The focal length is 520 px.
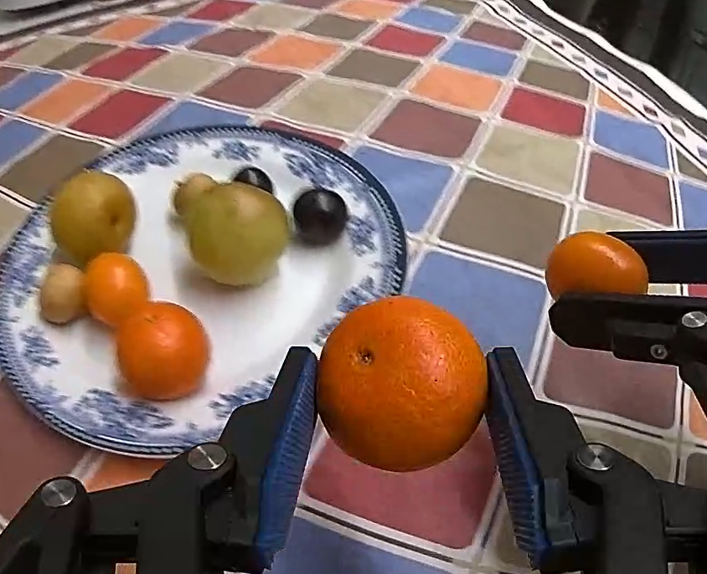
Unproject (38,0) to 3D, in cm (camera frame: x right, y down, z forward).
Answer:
(-45.0, -37.4, 53.1)

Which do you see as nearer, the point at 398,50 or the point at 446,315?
the point at 446,315

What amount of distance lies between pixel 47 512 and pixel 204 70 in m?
0.414

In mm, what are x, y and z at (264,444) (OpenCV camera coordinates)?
(-16, 28, 87)

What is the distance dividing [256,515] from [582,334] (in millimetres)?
116

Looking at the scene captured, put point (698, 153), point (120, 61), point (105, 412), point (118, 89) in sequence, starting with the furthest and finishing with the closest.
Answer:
1. point (120, 61)
2. point (118, 89)
3. point (698, 153)
4. point (105, 412)

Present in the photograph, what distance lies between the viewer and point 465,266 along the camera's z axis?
0.260m

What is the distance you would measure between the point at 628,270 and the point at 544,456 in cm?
9.5

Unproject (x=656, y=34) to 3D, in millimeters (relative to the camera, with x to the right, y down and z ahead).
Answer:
(923, -760, 1238)

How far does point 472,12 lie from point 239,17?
272 millimetres

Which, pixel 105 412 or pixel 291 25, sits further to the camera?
pixel 291 25

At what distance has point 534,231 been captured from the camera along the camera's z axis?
27.9cm

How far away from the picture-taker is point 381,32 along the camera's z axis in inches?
18.56

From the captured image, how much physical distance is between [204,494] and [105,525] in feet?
0.059

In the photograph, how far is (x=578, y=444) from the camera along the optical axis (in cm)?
8.1

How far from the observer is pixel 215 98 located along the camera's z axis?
371 millimetres

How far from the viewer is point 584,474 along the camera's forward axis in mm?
72

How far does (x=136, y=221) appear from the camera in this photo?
0.253 meters

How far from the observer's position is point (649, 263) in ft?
0.514

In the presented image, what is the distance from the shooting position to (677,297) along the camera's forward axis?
0.413ft

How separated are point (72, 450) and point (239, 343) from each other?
0.295ft

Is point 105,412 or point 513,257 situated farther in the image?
point 513,257

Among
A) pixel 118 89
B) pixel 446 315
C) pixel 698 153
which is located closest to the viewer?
pixel 446 315
